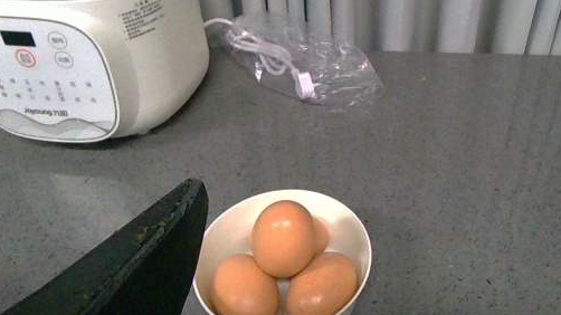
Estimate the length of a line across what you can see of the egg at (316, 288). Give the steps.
Actual size ≈ 3.3 cm
Edges: (301, 271), (337, 311)
Apparent size = √((337 − 301)² + (311 − 271)²) = 54 px
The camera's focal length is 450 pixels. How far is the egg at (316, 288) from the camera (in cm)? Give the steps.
Distance from the camera = focal length × actual size ÷ apparent size = 450 × 3.3 ÷ 54 = 27.5 cm
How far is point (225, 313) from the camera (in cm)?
27.6
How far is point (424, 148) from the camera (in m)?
0.47
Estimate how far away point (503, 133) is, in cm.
49.8
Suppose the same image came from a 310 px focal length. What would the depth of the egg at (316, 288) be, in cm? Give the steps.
Distance from the camera = focal length × actual size ÷ apparent size = 310 × 3.3 ÷ 54 = 18.9 cm
